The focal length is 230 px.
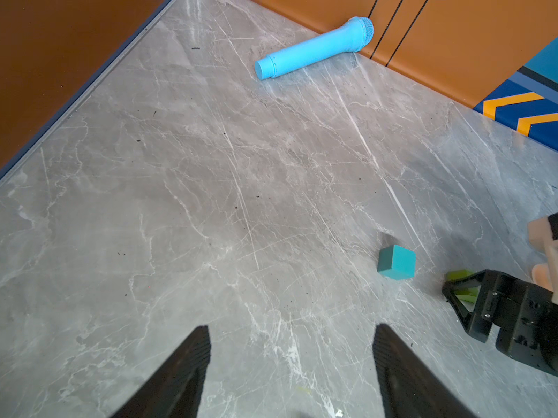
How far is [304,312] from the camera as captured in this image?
263 mm

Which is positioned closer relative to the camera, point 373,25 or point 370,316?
point 370,316

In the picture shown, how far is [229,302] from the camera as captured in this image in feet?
0.835

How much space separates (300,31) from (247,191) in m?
0.319

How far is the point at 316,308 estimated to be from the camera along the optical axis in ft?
0.872

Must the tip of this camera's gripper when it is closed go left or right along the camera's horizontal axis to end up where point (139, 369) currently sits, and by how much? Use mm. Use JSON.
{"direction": "left", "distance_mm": 132}

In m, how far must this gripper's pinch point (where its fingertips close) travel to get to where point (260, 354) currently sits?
0.175

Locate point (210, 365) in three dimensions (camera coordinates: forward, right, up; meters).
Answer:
(0.234, -0.066, -0.142)

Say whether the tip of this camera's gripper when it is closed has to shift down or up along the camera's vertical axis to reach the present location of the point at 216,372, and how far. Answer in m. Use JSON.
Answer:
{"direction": "down", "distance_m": 0.098}

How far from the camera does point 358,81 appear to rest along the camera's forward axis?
0.404m

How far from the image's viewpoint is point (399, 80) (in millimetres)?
425

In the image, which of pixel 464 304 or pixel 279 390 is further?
pixel 464 304

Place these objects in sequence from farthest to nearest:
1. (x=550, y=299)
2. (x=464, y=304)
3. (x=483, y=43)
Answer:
(x=483, y=43) > (x=464, y=304) > (x=550, y=299)

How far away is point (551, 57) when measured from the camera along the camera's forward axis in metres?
0.357

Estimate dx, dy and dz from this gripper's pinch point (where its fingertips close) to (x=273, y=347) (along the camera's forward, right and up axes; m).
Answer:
(0.152, -0.010, -0.085)

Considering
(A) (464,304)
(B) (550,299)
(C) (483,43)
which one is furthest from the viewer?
(C) (483,43)

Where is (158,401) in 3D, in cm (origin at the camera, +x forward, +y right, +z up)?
(6.3, -3.1, -4.7)

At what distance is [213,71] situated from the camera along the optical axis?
1.167ft

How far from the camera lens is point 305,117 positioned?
357mm

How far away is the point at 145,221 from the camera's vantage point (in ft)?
0.882

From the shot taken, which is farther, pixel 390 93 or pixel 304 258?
pixel 390 93

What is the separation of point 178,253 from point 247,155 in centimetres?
14.2

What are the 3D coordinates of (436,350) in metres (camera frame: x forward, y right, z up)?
(0.271, 0.188, -0.158)

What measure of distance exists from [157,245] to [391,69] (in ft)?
1.681

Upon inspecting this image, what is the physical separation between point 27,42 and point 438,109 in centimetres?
59.9

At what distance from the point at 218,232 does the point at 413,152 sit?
1.070 feet

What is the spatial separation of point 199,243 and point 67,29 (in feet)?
1.026
